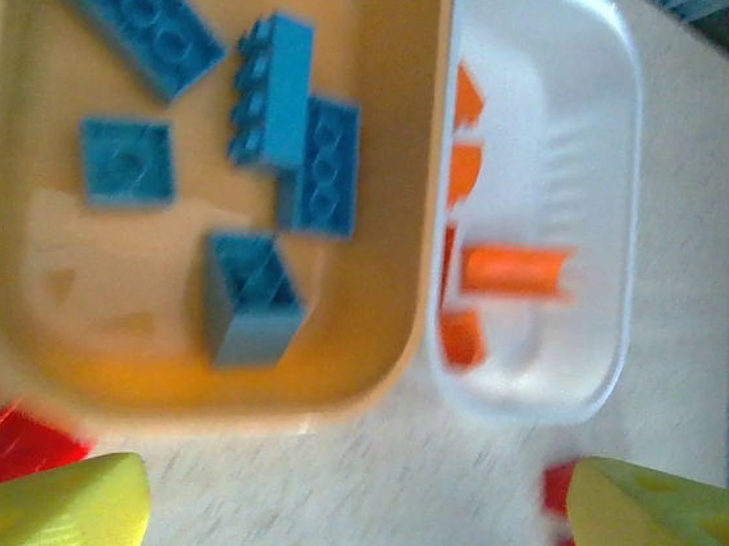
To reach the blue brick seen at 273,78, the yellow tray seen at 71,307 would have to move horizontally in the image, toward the right.
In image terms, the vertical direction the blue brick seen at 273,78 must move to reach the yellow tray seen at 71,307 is down.
